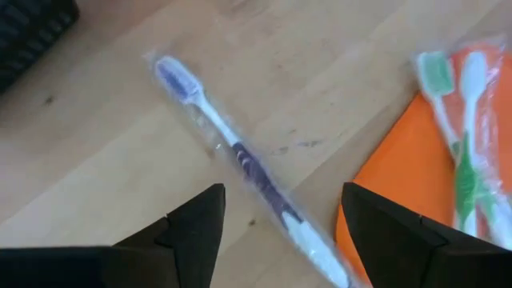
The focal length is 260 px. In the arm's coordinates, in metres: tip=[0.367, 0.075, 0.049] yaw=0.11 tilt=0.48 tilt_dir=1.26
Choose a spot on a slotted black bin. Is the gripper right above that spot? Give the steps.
Slotted black bin: at (36, 20)
Where the gripper would land: (257, 184)
Error right in the image ≈ -0.110 m
Error up in the image ≈ 0.080 m
Image right, in the arm's axes = (cos(yaw), sin(yaw)) = (cos(0.11), sin(0.11)) = (0.994, 0.110)
Image up, in the arm's axes = (-sin(yaw), cos(yaw)) = (-0.110, 0.994)
Move = error right × image right + error up × image up = -0.110 × (0.994, 0.110) + 0.080 × (-0.110, 0.994) = (-0.118, 0.067) m
Goal = tip + move = (0.367, 0.075) + (-0.118, 0.067) = (0.249, 0.142) m
Length of the move = √((-0.118)² + 0.067²) = 0.136 m
Lined up (within 0.02 m)? 0.136 ≥ 0.02, so no
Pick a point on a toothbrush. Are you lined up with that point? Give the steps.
Toothbrush: at (180, 82)
Where the gripper would land: (257, 184)
Error right in the image ≈ -0.047 m
Error up in the image ≈ 0.060 m
Image right, in the arm's axes = (cos(yaw), sin(yaw)) = (cos(0.11), sin(0.11)) = (0.994, 0.110)
Image up, in the arm's axes = (-sin(yaw), cos(yaw)) = (-0.110, 0.994)
Move = error right × image right + error up × image up = -0.047 × (0.994, 0.110) + 0.060 × (-0.110, 0.994) = (-0.053, 0.054) m
Goal = tip + move = (0.367, 0.075) + (-0.053, 0.054) = (0.314, 0.129) m
Length of the move = √((-0.053)² + 0.054²) = 0.076 m
Lined up (within 0.02 m)? 0.076 ≥ 0.02, so no
